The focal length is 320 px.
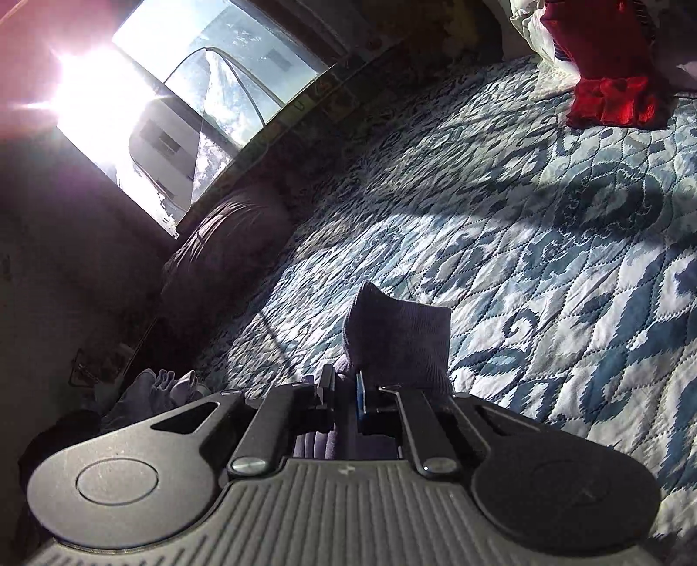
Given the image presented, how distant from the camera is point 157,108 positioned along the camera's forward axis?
55.23 inches

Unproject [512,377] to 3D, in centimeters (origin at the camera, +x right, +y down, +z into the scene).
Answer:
(14.7, 7.3, 25.1)

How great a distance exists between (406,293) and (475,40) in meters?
1.38

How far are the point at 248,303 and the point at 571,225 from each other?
990mm

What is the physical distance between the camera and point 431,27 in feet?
3.91

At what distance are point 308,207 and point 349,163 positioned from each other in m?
0.29

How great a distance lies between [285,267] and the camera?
1018mm

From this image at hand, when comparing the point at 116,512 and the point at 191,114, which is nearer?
the point at 116,512

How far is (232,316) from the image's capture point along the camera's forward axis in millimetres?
1137

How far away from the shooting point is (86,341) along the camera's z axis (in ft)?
5.13

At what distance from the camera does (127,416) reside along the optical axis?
1.497 feet

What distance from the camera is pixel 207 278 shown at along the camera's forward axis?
120.3 centimetres

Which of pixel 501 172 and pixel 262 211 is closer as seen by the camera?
pixel 501 172

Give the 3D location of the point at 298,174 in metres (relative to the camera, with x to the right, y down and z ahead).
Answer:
(-0.241, -0.632, 1.621)

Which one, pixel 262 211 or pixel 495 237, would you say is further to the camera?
pixel 262 211

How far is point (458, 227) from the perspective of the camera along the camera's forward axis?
45.4 cm

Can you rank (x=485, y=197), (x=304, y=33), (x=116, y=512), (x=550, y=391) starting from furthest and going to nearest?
(x=304, y=33)
(x=485, y=197)
(x=550, y=391)
(x=116, y=512)

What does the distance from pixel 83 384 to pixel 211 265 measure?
1.16 m

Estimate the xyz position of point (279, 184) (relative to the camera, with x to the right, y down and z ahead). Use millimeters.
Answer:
(-347, -582, 1635)

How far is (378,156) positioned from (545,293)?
1.01m

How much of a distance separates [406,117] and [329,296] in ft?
3.29

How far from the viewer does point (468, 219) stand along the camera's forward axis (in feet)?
1.48

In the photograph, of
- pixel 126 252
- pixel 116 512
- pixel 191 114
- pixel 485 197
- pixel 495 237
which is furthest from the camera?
pixel 126 252
